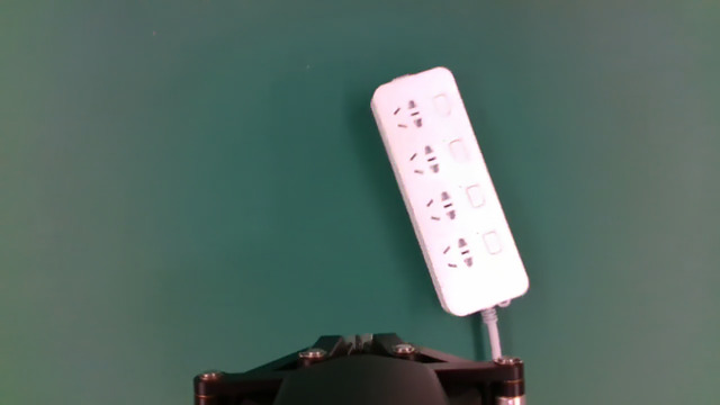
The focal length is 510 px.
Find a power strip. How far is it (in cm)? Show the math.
Location: (478, 275)
Edge pixels: (405, 77), (490, 307)
Apparent size = √((490 - 405)² + (307 - 77)²) = 245 px
Actual size ≈ 20.9 cm
Distance from the camera = focal length · actual size / apparent size = 510 · 20.9 / 245 = 43.5 cm
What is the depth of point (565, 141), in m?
0.47
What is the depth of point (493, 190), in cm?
43.6
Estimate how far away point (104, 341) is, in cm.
42.9
